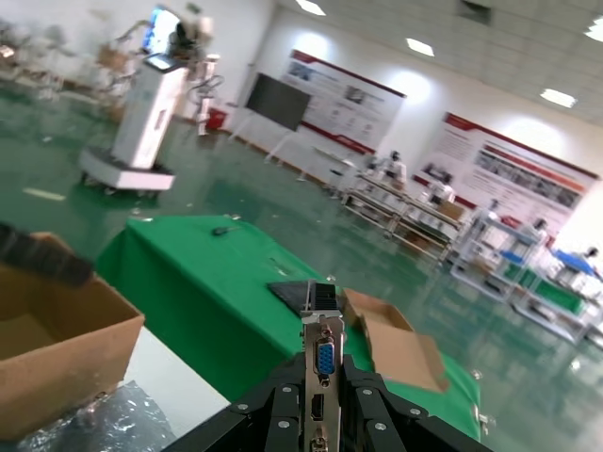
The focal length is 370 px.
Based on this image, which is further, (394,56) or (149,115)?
(394,56)

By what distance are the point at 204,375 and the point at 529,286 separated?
6.626 m

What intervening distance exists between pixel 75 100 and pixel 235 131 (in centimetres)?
341.2

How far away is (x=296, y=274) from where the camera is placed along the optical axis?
1.398m

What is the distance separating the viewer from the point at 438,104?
24.247 ft

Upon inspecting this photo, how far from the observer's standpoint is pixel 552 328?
6066mm

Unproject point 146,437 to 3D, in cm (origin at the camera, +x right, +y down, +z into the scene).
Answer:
(-22.6, 30.1, 52.5)

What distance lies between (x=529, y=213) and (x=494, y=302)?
1.969 meters

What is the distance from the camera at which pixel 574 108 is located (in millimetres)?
6465

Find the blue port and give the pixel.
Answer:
(323, 363)

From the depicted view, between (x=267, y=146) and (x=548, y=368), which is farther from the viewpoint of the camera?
(x=267, y=146)

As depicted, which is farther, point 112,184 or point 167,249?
point 112,184

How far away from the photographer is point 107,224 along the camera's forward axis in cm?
265.7

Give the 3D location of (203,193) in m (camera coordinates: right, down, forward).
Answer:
(-1.183, -0.412, 4.357)

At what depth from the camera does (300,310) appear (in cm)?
112.6

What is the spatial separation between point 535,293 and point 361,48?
5.809m

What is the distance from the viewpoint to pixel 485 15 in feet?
17.233

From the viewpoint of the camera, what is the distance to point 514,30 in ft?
17.239
